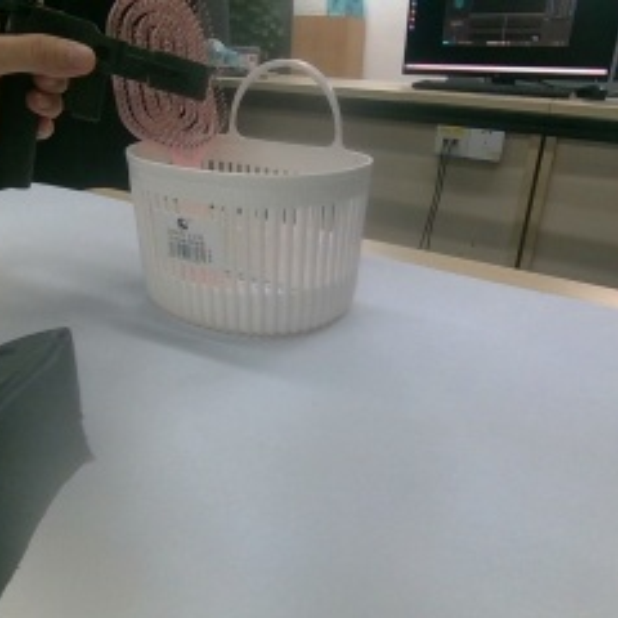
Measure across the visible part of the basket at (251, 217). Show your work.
Real size: about 14.1 cm
Edge pixels: (137, 217), (367, 185)
Size in the image = sqrt((367 - 137)^2 + (217 - 185)^2) = 232 px
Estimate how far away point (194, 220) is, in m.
0.315
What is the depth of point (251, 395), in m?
0.288
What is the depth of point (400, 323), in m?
0.369
